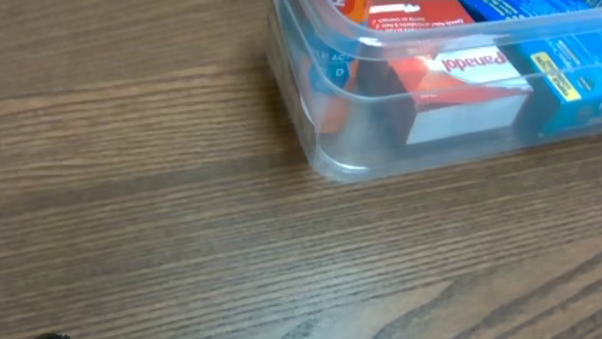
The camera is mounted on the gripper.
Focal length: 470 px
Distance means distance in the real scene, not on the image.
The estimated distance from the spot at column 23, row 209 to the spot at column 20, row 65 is 10.2 cm.
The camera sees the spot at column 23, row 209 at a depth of 21.4 cm.
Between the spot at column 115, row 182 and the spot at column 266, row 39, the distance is 13.1 cm.
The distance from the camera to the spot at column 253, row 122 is 26.2 cm.
